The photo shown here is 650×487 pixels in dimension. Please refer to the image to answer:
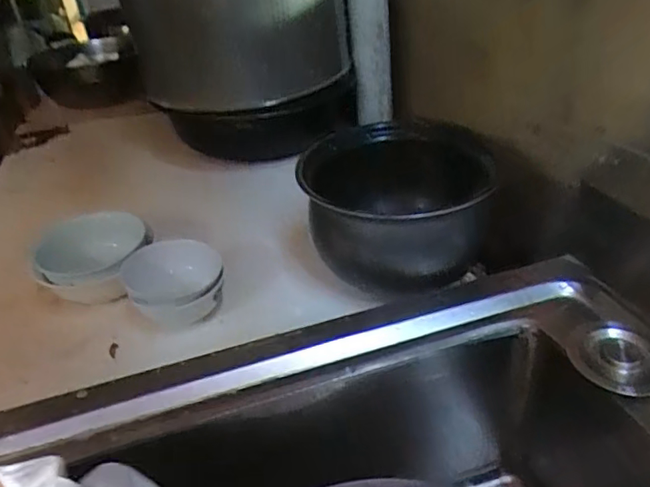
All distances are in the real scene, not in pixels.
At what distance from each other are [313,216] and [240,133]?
37.8 cm

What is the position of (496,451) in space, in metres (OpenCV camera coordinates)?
(0.208, 0.252, 0.643)

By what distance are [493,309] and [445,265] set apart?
2.89 inches

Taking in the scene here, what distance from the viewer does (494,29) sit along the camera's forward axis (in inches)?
35.35

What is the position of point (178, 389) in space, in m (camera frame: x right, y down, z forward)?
(-0.137, 0.136, 0.497)

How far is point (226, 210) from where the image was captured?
1.091 metres

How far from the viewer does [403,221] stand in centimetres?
54.0

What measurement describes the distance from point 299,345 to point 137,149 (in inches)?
30.75

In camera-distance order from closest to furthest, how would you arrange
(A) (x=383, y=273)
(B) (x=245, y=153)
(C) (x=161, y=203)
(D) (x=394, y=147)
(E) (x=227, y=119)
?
(A) (x=383, y=273) → (D) (x=394, y=147) → (E) (x=227, y=119) → (B) (x=245, y=153) → (C) (x=161, y=203)

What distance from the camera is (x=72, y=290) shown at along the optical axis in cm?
67.2

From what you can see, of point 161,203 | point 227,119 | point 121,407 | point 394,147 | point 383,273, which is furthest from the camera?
point 161,203

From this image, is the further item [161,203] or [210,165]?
[161,203]

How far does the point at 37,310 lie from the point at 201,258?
239 mm

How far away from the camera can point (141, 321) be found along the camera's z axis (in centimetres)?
65.0

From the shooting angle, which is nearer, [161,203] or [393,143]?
[393,143]

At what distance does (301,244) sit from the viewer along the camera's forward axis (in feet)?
2.452

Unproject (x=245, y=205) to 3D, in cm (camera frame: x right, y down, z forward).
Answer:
(-16.0, -7.7, 106.8)

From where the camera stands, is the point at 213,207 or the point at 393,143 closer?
the point at 393,143

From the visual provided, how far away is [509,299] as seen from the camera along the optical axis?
21.64 inches

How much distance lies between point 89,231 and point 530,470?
656 mm

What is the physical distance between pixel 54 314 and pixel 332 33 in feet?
2.106

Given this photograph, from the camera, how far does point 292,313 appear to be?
0.661 meters

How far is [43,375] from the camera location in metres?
0.611
